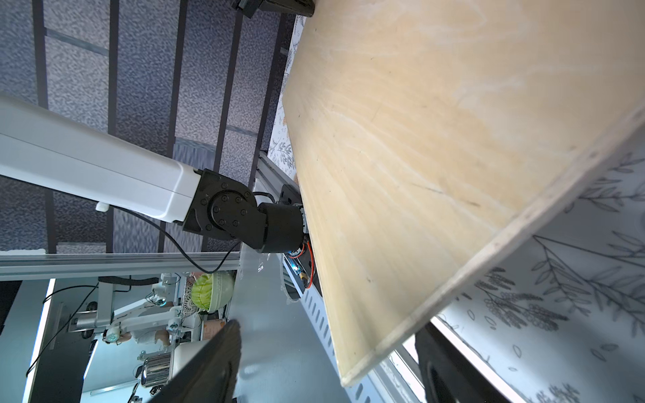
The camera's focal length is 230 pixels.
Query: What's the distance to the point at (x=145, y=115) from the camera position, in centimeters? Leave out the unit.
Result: 43.5
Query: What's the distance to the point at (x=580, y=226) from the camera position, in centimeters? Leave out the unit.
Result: 10.5
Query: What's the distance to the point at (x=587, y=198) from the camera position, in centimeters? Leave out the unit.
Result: 10.3
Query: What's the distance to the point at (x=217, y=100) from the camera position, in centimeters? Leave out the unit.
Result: 48.4
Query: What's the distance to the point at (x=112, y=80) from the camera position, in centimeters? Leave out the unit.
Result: 39.7
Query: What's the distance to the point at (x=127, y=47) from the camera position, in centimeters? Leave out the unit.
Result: 39.2
